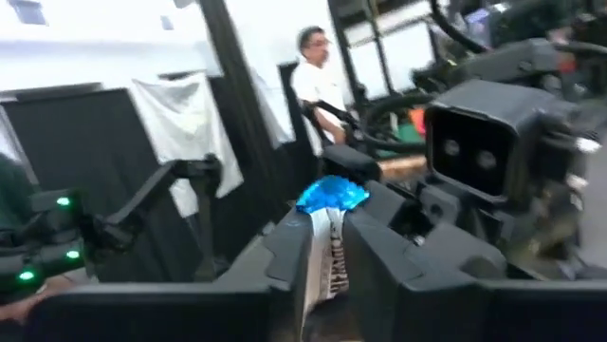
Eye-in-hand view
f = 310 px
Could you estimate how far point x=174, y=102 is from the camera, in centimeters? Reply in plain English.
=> The estimated depth of point x=174, y=102 from the camera is 265.5 centimeters.
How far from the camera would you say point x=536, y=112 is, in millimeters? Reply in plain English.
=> The depth of point x=536, y=112 is 127 millimeters.
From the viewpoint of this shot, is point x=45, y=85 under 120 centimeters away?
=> No.
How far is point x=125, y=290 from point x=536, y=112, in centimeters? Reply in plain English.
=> Point x=536, y=112 lies at a distance from point x=125, y=290 of about 15.4 centimeters.
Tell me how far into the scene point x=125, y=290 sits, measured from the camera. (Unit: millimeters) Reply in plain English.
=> Relative to the camera, point x=125, y=290 sits at a depth of 34 millimeters.
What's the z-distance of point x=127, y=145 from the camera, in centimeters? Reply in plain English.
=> Point x=127, y=145 lies at roughly 219.9 centimeters from the camera.
